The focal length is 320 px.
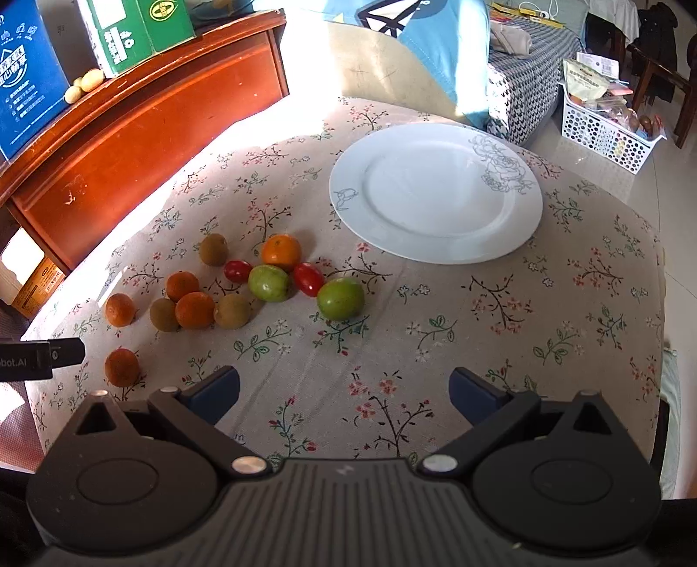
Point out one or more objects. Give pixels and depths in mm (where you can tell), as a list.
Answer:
- green box [139,31]
- green fruit [340,299]: 215 mm
- floral tablecloth [479,331]: 213 mm
- white basket [605,130]
- white plate [435,196]: 285 mm

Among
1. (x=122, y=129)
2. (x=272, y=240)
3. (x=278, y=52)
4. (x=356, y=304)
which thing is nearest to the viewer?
(x=356, y=304)

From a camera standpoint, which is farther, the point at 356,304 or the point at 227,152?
the point at 227,152

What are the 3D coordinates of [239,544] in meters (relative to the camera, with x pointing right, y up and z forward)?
(-0.015, -0.037, 0.035)

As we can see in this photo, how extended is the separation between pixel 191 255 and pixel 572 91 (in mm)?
1212

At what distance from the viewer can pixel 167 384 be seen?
0.22 m

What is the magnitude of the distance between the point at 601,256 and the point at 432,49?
290mm

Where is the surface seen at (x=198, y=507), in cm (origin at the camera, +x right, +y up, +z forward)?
(-2.4, -3.6, 4.2)

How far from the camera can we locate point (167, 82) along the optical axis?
30.8cm

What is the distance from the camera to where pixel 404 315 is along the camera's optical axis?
0.23 metres

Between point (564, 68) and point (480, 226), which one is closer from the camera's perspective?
point (480, 226)

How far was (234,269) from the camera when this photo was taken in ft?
0.84

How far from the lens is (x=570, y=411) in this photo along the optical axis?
0.07 m

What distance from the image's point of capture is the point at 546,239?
248 millimetres

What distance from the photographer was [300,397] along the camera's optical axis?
0.664 ft

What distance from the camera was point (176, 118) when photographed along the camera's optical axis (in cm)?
35.2

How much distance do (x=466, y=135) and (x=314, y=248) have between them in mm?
219

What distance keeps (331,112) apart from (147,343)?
0.37 meters
